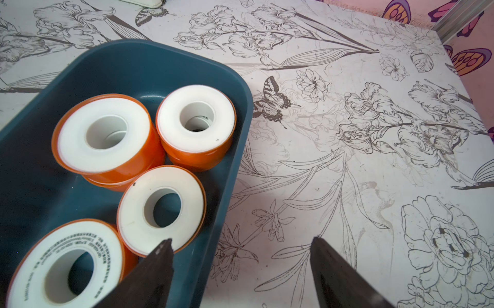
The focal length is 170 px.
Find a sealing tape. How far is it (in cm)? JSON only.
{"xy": [168, 179], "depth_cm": 15.8}
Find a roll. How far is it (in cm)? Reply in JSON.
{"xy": [196, 116], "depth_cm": 17.6}
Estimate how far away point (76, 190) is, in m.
0.169
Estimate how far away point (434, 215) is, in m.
0.211
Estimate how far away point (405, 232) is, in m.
0.198
